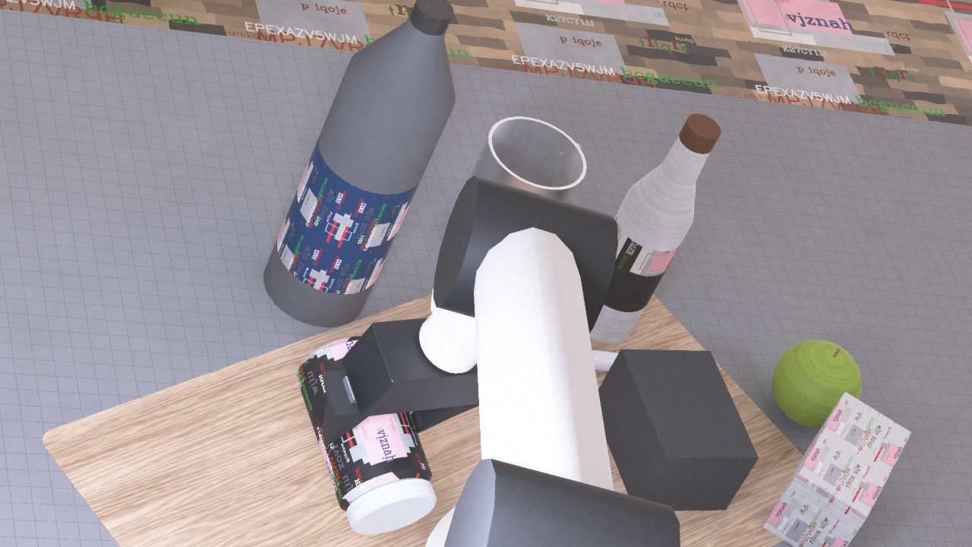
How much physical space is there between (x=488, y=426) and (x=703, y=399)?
2.424ft

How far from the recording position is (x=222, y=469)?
1917mm

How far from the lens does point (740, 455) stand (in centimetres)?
202.6

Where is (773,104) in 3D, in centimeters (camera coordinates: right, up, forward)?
(28.8, 16.9, 251.4)

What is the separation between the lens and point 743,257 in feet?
7.625

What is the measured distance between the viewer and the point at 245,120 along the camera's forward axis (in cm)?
221.6

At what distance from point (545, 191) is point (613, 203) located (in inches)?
8.13

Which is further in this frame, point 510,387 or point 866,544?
point 866,544

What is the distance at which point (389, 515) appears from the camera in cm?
176.2

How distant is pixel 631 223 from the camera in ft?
6.863

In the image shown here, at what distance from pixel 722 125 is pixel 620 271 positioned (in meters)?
0.387

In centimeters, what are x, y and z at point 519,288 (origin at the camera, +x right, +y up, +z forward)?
(2.0, -0.9, 148.1)

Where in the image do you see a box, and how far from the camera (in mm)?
[675, 429], 2021 mm

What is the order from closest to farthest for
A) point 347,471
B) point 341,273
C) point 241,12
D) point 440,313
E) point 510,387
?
point 510,387, point 440,313, point 347,471, point 341,273, point 241,12

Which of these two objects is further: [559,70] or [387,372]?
[559,70]

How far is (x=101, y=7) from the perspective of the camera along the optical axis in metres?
3.224

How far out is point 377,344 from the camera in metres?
1.671

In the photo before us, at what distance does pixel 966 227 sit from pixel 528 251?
41.15 inches
